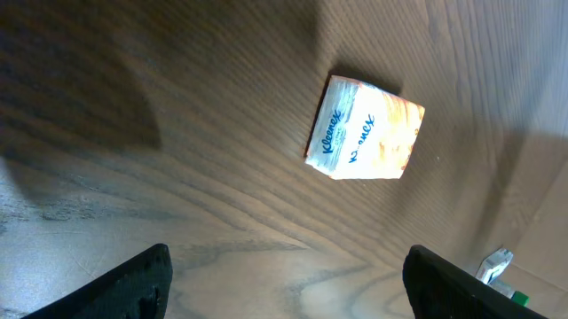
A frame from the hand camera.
Operator: Would you say the packet at pixel (369, 120) is left or right of the gripper? Tell me briefly.
Robot: Right for the packet at pixel (369, 120).
Operator: Quick check: fingertips to the packet at pixel (369, 120), along the approach axis, how far? I need it in inches. Tell me briefly.
Robot: I'd say 3.0 inches.
